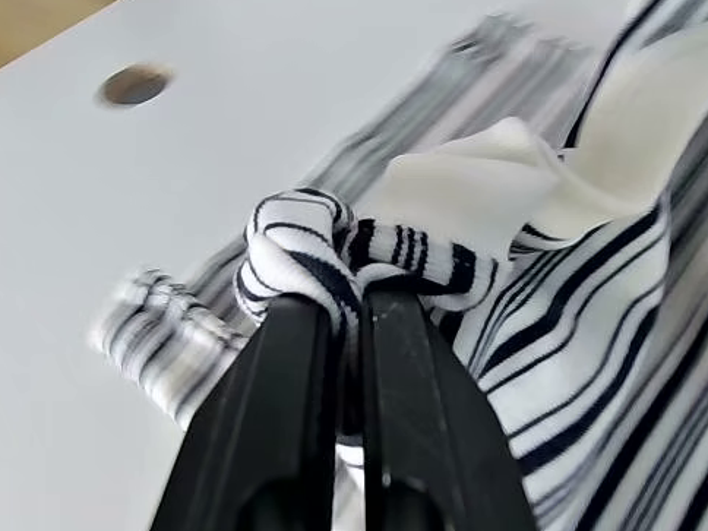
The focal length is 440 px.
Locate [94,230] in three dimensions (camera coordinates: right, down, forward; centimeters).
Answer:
(-13.7, -1.9, 23.8)

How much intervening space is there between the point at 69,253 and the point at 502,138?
21.8 cm

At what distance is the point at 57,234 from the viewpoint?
239 millimetres

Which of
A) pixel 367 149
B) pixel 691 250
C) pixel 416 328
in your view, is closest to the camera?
pixel 416 328

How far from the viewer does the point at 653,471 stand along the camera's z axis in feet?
0.427

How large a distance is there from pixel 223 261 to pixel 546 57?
0.759 feet

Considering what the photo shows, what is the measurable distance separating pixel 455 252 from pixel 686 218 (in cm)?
13.7

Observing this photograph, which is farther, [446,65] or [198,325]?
[446,65]

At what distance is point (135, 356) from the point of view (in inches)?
7.11

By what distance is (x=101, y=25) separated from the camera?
384 mm

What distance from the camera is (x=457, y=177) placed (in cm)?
10.6

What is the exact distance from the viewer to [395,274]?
0.085 m

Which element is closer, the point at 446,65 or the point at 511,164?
the point at 511,164

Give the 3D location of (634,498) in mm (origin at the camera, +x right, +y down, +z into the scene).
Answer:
(81, 67, 127)

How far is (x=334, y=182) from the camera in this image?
23.6cm

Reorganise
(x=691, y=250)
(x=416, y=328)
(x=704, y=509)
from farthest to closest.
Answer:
(x=691, y=250), (x=704, y=509), (x=416, y=328)

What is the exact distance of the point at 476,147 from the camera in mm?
117

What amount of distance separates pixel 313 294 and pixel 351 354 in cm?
1.2

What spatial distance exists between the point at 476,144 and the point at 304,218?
5.7 centimetres

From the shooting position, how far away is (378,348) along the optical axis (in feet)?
0.218

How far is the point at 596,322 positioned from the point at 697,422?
0.133ft

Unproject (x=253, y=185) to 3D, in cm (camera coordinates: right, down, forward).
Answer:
(-5.5, -4.4, 24.2)

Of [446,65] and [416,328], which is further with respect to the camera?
[446,65]
